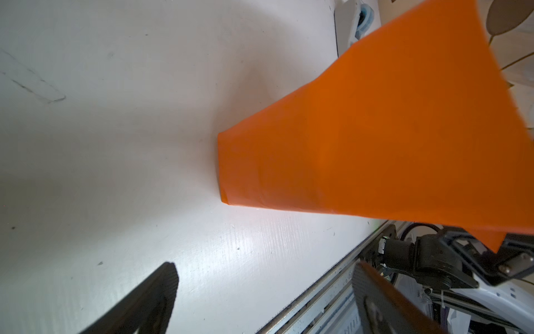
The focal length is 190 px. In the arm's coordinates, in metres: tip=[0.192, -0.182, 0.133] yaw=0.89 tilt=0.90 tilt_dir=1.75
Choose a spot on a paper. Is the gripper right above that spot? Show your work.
Paper: pixel (375, 138)
Spot straight below the gripper: (186, 238)
Gap right in the picture ≈ 0.033 m
Gap up in the picture ≈ 0.061 m
Picture right, in the arm's axes = (cos(yaw), sin(yaw)) = (cos(0.89), sin(0.89)) = (0.629, 0.777)
Picture up, in the arm's axes = (-sin(yaw), cos(yaw)) = (-0.777, 0.629)
Move = gap right × picture right + gap up × picture up = 0.033 × (0.629, 0.777) + 0.061 × (-0.777, 0.629) = (-0.027, 0.064) m
Target = tip + move = (0.192, -0.182) + (-0.027, 0.064) = (0.165, -0.118) m
Distance to move = √((-0.027)² + 0.064²) = 0.069 m
Lined up (within 0.02 m)? 0.069 ≥ 0.02, so no
